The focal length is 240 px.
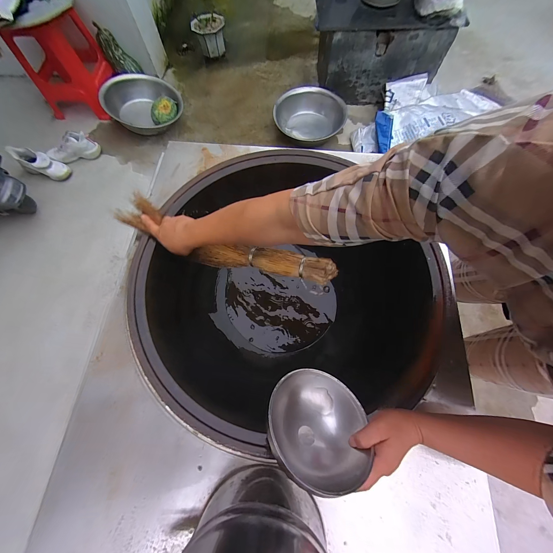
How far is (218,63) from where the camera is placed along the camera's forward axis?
1815mm

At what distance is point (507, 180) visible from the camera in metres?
0.153

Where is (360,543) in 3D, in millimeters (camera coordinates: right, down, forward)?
(125, 399, 358)

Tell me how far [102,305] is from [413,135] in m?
1.887

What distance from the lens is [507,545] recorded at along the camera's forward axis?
0.927m

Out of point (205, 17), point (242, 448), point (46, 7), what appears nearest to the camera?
point (242, 448)

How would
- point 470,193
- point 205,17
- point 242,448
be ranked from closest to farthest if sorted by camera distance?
point 470,193 < point 242,448 < point 205,17

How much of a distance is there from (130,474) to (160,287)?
346 mm

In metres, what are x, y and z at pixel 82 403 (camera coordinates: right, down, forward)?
(-0.337, 0.220, 0.416)

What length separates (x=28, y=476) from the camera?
3.192ft

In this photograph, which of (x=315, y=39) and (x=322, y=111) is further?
(x=315, y=39)

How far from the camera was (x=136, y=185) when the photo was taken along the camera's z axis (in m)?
1.407

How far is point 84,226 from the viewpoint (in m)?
1.297

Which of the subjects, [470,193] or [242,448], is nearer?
[470,193]

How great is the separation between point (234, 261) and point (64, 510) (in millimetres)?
469

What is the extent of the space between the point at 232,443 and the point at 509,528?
136.3 centimetres

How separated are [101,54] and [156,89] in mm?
319

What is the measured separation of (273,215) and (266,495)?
38.1 centimetres

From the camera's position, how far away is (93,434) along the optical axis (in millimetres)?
404

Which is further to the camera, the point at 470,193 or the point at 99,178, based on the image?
the point at 99,178

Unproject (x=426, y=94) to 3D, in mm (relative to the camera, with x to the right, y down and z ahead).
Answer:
(905, -1096, 1443)

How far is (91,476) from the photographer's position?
0.386 meters

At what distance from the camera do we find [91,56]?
1.401 meters
